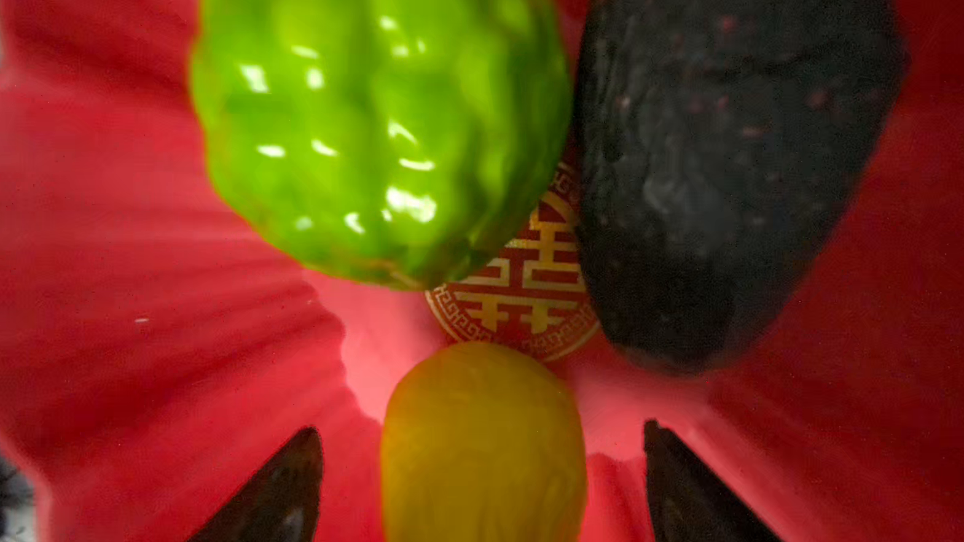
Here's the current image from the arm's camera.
Whether the bumpy lime-green fruit at column 377, row 80 is to the gripper's right.
1) Yes
2) No
Answer: 2)
which one closer to gripper, the black avocado at column 735, row 113 or the yellow ball at column 483, row 470?
1) the yellow ball
2) the black avocado
Answer: 1)
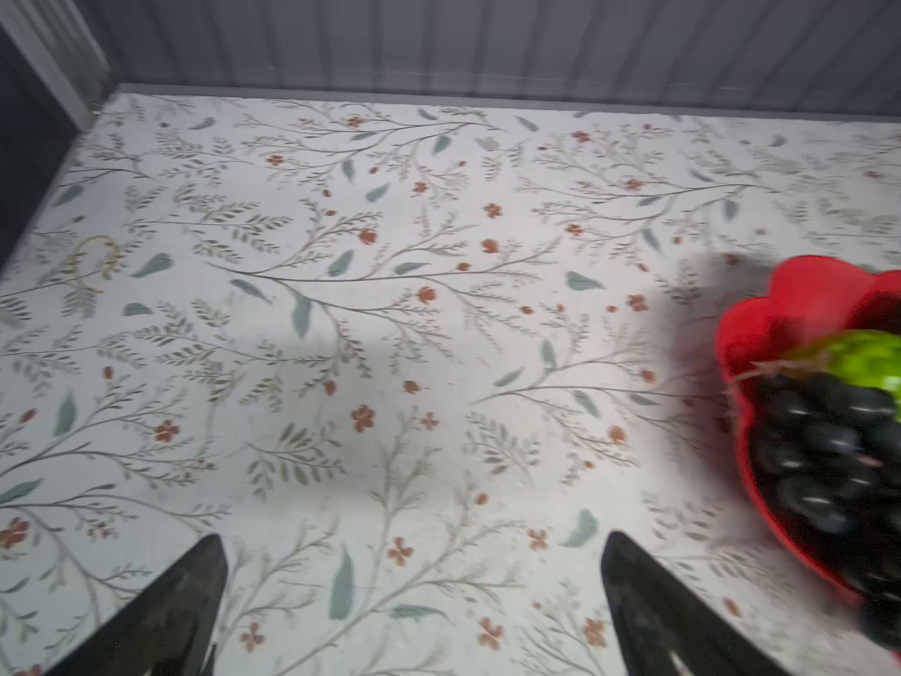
Whether the fruit bowl at column 807, row 289 is to the gripper's right.
1) Yes
2) No
Answer: 1)
